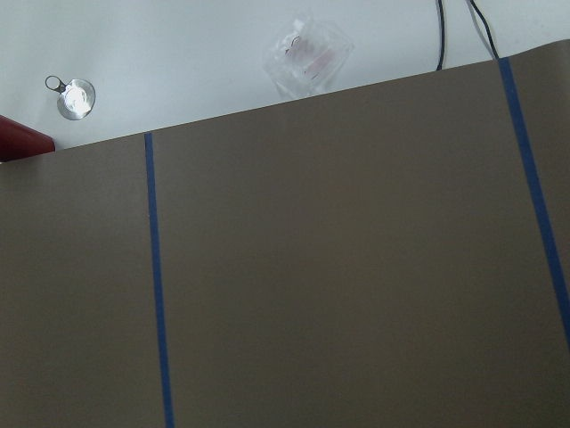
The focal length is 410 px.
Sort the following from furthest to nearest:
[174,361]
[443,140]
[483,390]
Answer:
1. [174,361]
2. [443,140]
3. [483,390]

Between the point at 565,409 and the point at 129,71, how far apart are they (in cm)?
70.2

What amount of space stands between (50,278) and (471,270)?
466 mm

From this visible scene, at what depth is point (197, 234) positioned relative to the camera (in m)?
0.451

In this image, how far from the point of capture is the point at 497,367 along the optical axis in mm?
367

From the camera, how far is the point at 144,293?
0.463m

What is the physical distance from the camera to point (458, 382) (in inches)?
14.71

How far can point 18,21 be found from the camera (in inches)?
29.33

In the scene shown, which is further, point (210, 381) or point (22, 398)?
point (22, 398)

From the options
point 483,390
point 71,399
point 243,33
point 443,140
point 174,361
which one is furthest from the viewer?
point 243,33

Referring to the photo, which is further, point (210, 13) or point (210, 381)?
point (210, 13)

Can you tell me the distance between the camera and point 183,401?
1.430 feet

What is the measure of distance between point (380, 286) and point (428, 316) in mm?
50

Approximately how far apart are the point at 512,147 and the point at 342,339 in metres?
0.243

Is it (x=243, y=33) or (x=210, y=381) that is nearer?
(x=210, y=381)

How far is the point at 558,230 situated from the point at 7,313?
606 millimetres

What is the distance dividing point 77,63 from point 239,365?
57.7 cm

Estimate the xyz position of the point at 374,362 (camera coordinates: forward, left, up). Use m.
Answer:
(0.394, -0.085, -0.140)

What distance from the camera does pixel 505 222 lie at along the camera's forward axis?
37.7 cm

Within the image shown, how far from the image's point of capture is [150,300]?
18.21 inches

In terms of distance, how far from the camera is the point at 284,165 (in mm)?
446

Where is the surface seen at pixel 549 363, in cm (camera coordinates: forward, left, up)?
(35.7, -22.9, -12.8)

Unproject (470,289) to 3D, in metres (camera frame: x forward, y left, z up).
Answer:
(0.377, -0.169, -0.067)
